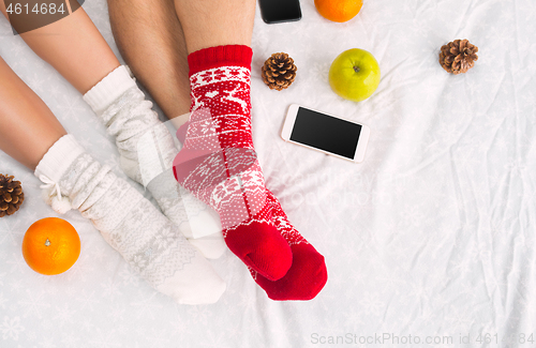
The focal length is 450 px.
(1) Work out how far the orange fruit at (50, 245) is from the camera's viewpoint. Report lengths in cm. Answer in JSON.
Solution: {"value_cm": 59.5}
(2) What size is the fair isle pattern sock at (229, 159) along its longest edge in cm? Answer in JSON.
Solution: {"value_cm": 33.9}
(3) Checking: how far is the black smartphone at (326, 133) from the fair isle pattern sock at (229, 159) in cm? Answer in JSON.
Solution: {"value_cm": 19.0}
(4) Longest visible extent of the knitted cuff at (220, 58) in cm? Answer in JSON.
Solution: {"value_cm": 9.3}
